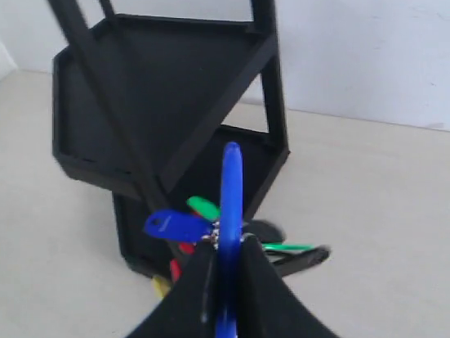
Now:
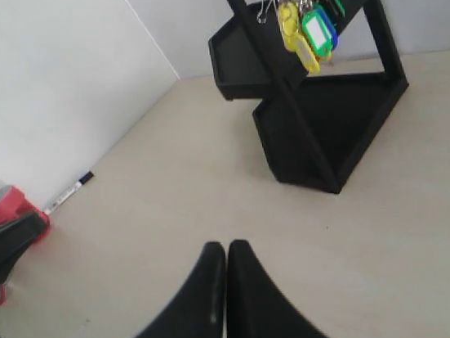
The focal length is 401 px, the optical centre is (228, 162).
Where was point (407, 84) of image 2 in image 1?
[289, 152]
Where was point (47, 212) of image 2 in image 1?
out of view
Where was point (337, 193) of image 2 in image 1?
hidden
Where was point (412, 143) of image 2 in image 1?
[291, 239]
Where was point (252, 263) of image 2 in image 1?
on the gripper
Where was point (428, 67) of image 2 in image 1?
[308, 136]
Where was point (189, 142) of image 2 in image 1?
[12, 173]
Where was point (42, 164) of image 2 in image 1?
out of view
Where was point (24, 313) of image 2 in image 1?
out of view
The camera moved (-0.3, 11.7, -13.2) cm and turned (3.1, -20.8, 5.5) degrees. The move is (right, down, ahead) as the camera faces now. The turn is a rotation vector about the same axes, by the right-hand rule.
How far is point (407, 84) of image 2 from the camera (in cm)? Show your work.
Match in image 1: (289, 152)
Lens distortion: small
Without the rotation = (289, 152) rotated by (-3.1, 20.8, -5.5) degrees = (454, 160)
Parallax in y = 160 − 84 = 76 px
Pixels from centre = 160 − 162 = -2 px
Depth = (focal length × move down − pixels from centre × move ahead) ÷ parallax = (401 × 11.7 − (-2) × (-13.2)) ÷ 76 = (4691.7 − 26.4) ÷ 76 = 4665.3 ÷ 76 = 61.4 cm
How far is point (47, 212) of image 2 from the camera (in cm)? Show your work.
Match in image 1: out of view, so can't triangulate
Depth ≈ 94.9 cm
